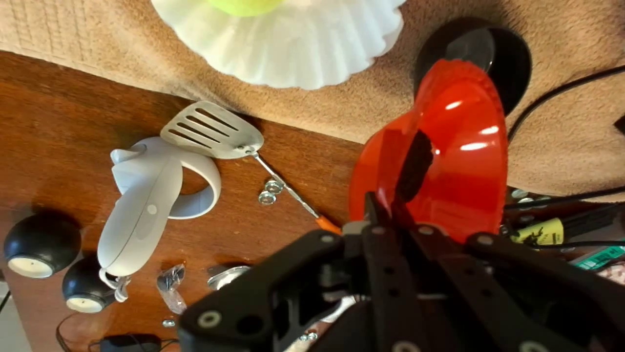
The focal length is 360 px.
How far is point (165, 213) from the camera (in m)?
0.317
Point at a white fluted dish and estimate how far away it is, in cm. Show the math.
Position in the image: (302, 45)
Endpoints: (186, 44), (393, 44)
Span in the image = 393 - 186 = 207 px
Physical span ≈ 12.8 cm
Distance = focal length × physical span / span in the image = 360 × 12.8 / 207 = 22.3 cm
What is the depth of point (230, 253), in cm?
49.6
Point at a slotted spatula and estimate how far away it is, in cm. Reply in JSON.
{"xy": [205, 130], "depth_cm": 30.5}
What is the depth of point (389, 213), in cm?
14.4
